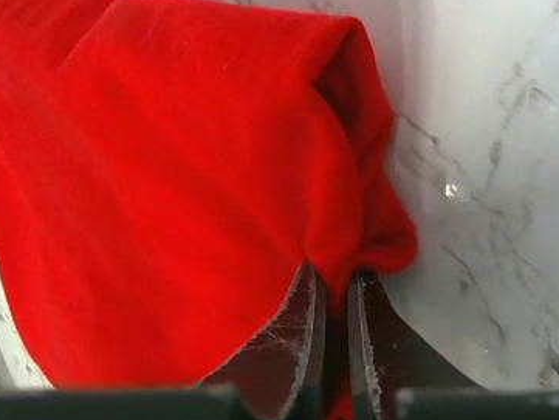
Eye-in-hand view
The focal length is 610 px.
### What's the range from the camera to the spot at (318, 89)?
12.3 centimetres

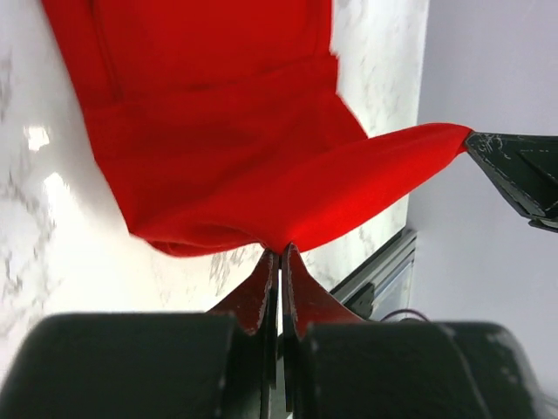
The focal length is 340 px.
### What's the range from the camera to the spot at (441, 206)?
68.0 centimetres

